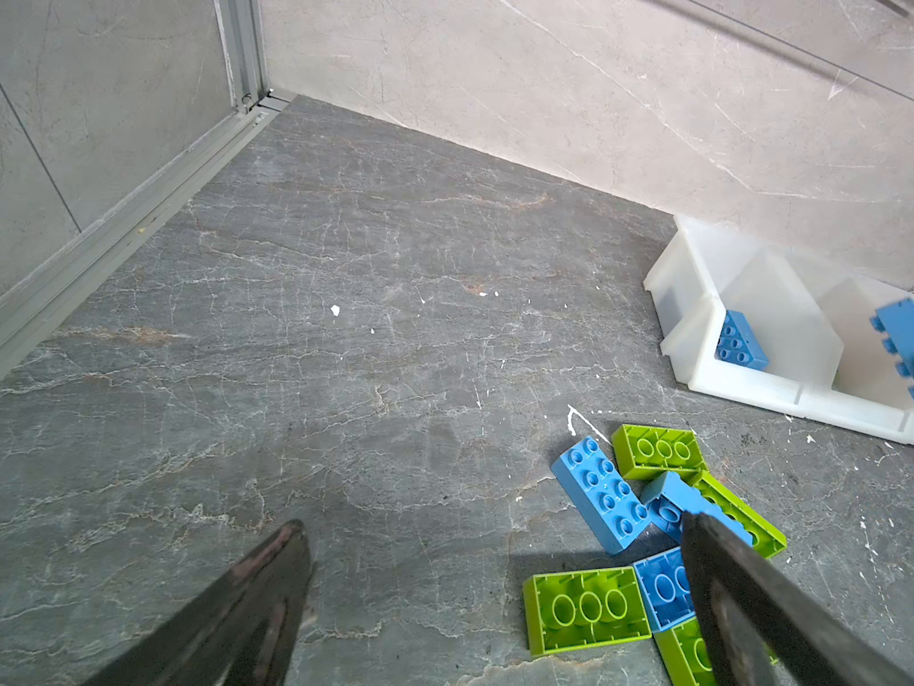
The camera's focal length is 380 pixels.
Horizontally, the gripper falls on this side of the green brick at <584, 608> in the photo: left
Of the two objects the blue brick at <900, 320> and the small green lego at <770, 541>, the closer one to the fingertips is the small green lego.
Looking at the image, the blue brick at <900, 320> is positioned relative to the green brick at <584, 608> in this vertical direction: up.
